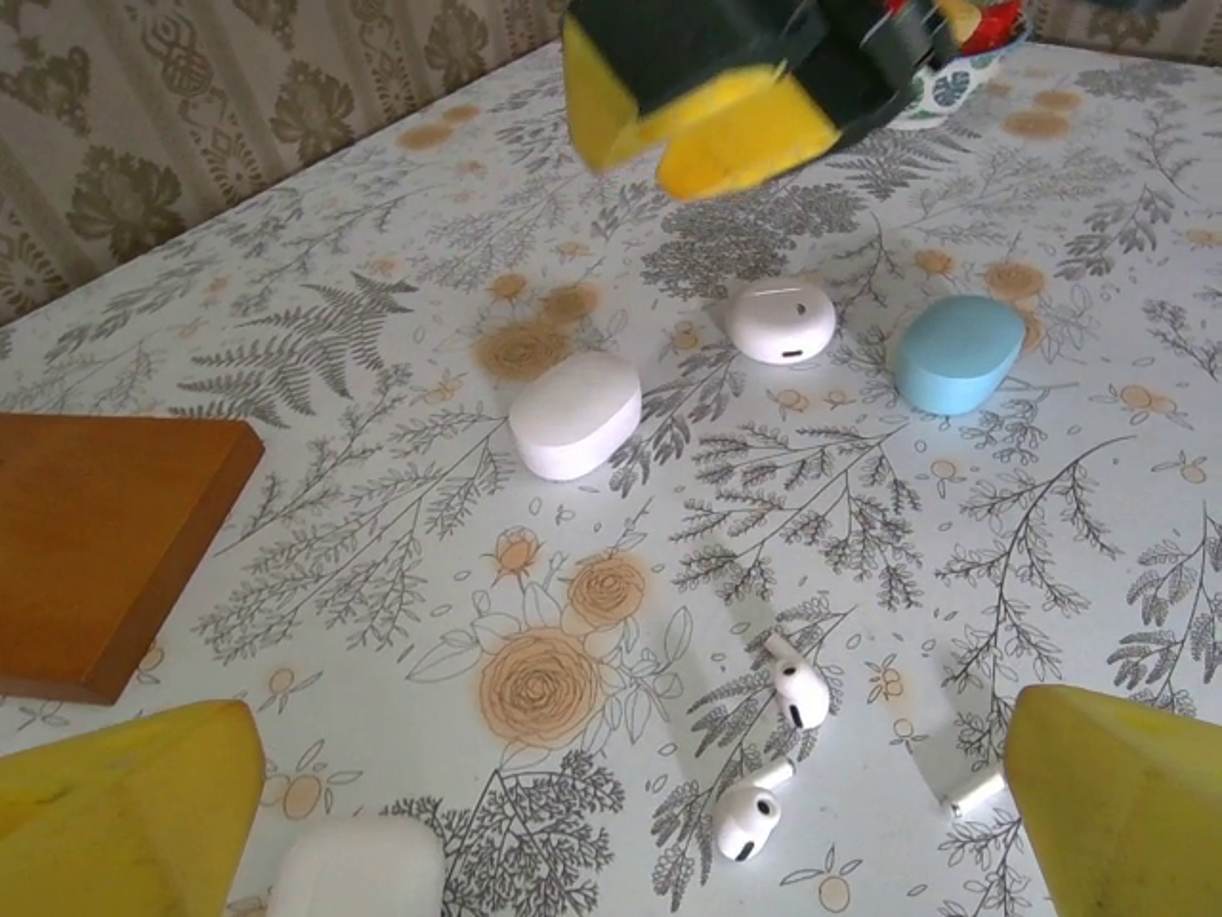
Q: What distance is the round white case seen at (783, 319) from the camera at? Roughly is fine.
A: Around 33 cm.
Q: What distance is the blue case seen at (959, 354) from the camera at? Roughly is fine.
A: Around 29 cm.
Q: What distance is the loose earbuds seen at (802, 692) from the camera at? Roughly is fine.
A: Around 22 cm.
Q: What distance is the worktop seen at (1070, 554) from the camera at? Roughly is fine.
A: Around 26 cm.
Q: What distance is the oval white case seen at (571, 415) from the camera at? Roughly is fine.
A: Around 29 cm.
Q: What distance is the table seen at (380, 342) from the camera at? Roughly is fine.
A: Around 37 cm.
